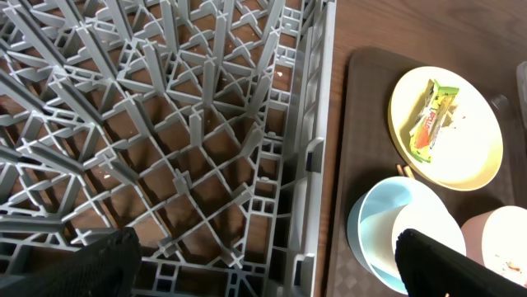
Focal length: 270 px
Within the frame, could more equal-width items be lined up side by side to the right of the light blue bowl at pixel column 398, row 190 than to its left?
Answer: no
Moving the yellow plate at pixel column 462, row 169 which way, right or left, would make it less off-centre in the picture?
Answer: left
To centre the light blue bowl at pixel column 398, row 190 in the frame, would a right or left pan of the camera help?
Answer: right
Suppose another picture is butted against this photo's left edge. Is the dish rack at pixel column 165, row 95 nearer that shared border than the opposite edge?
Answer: yes
